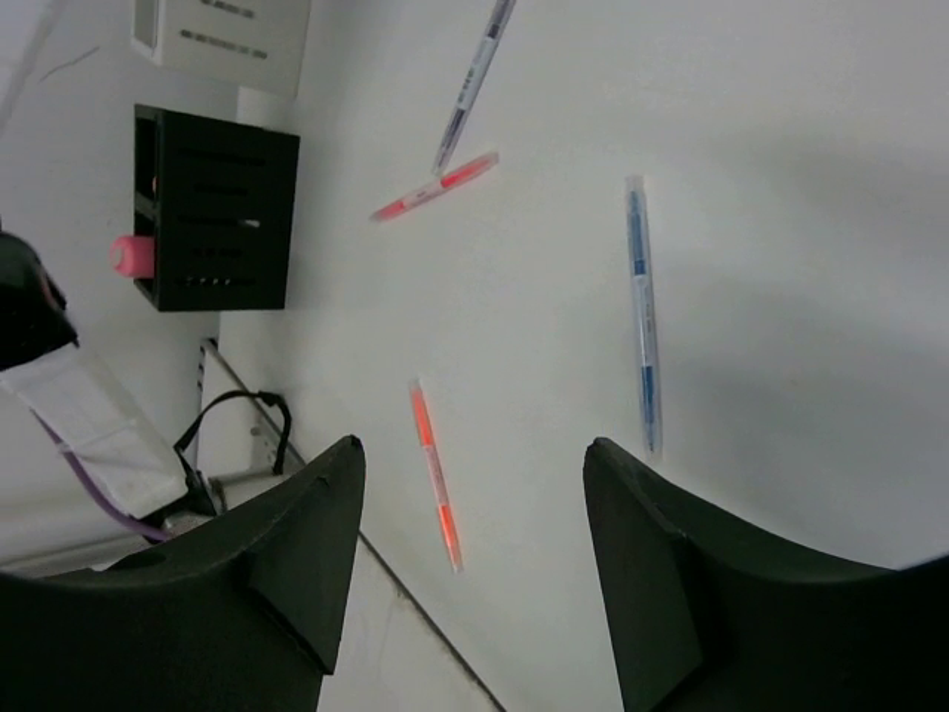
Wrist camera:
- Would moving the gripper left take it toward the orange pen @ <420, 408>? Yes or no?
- Yes
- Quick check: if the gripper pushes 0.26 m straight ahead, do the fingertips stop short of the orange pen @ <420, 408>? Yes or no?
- No
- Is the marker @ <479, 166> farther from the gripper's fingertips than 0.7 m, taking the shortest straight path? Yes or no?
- No
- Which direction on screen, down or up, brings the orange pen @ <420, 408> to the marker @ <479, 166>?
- Up
